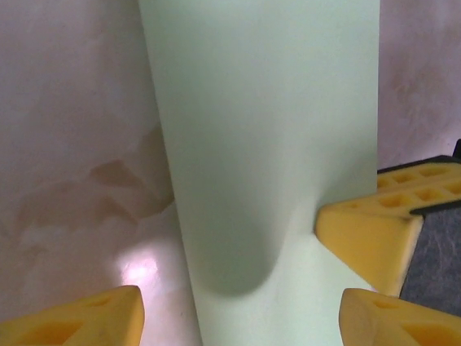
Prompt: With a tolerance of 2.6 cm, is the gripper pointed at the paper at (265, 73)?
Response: no

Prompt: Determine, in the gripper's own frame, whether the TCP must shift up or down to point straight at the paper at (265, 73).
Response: You'd move up.

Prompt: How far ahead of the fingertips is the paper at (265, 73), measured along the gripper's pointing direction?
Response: The paper at (265, 73) is 3.3 cm ahead.

